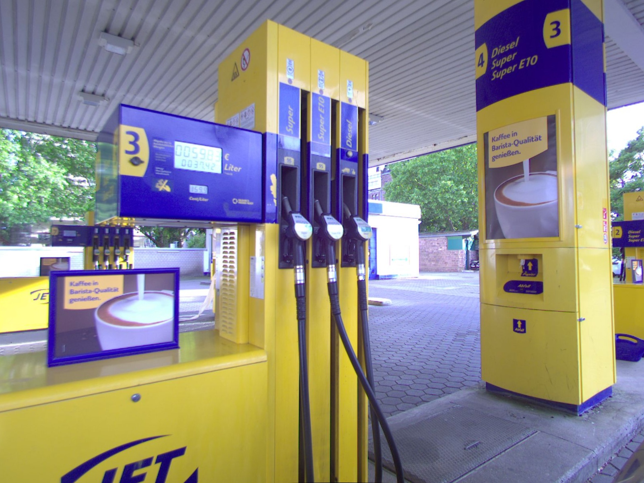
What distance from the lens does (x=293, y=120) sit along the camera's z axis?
1.73m

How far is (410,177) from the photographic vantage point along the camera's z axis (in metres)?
39.2

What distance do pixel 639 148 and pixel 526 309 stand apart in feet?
67.2

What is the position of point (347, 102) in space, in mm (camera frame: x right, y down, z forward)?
(106, -556, 1646)

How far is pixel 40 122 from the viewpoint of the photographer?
10870 mm

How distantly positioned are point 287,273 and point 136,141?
1973cm

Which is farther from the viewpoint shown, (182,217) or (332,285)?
(332,285)

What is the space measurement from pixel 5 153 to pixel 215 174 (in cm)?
3571

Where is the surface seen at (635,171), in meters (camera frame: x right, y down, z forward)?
(18.38, -3.94, 22.55)

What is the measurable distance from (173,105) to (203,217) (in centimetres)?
40

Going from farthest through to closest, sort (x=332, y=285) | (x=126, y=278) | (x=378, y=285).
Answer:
(x=378, y=285)
(x=332, y=285)
(x=126, y=278)

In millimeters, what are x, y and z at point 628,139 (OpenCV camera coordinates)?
(18295, -5850, 22931)

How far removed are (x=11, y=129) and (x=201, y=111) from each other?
12231mm

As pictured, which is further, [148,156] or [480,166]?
[480,166]

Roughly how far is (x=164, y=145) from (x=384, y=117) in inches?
37.6

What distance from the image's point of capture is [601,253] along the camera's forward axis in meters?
3.46

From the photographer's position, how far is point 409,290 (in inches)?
647

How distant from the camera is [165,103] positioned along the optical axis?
1.21 meters

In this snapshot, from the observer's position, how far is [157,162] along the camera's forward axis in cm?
141

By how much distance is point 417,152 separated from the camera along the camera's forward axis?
1288cm

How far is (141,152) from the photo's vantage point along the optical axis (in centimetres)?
136

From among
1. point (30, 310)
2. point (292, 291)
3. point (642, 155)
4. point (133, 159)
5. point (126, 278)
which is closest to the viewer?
point (133, 159)

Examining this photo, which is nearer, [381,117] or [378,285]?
[381,117]
